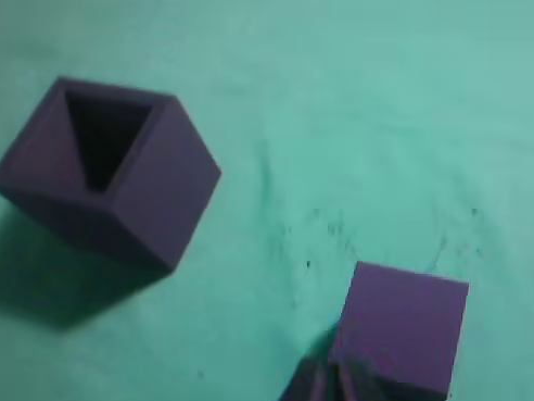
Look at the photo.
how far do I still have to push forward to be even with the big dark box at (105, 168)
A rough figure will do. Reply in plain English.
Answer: Moving straight along its axis, the tool tip reaches the level of the big dark box after 240 millimeters.
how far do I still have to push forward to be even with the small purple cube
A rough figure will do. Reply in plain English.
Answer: Moving straight along its axis, the tool tip reaches the level of the small purple cube after 105 millimeters.
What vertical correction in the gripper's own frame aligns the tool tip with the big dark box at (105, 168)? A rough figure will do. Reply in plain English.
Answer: The TCP, moving up or down in the end effector's frame to center on the big dark box at (105, 168), needs to go 28 millimeters down.
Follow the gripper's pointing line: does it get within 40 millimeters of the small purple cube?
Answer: No
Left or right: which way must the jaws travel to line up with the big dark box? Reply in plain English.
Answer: The big dark box lies to the gripper's left.
